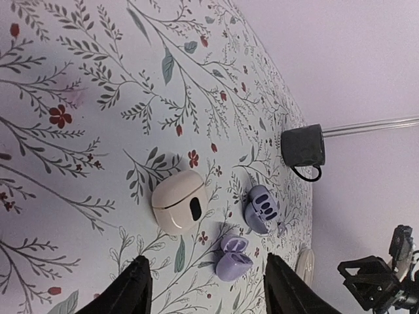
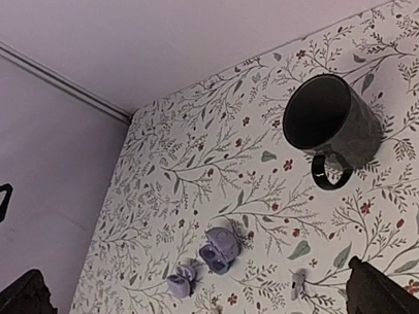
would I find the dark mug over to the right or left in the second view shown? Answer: right
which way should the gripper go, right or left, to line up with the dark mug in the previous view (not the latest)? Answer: right
